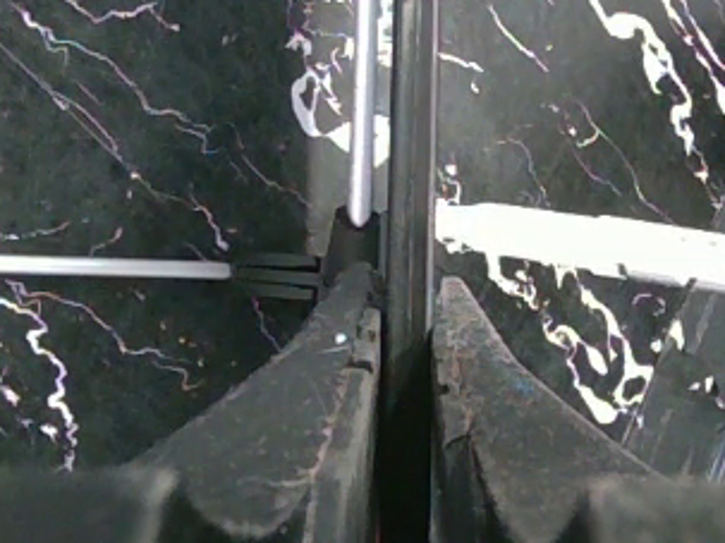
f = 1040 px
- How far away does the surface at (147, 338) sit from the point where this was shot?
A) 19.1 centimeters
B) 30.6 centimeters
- B)
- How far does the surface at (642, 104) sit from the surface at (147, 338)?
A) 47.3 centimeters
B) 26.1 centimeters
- B)
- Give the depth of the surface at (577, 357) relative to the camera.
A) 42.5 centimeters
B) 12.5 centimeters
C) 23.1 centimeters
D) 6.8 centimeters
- A)
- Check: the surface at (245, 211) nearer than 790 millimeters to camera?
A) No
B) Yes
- B)
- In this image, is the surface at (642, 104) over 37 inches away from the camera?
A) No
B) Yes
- A)
